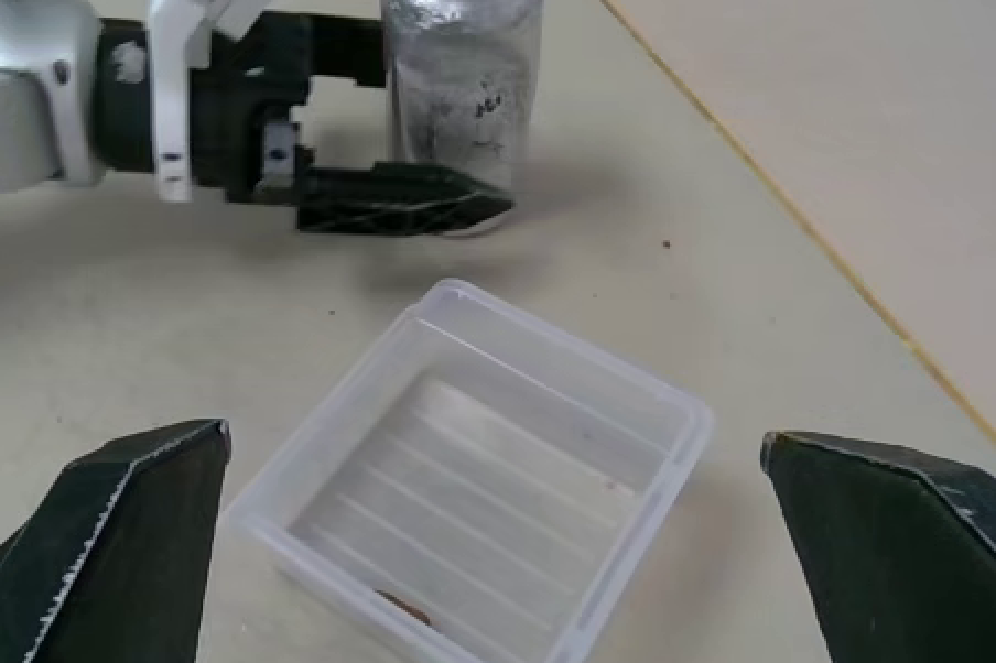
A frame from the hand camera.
Question: Width of the box at (474, 485) please. (in m) Leave out the unit.
Answer: 0.110

Question: Between the box at (474, 485) and the jar at (466, 29), how far is it (m)? Leave out the unit.
Answer: 0.152

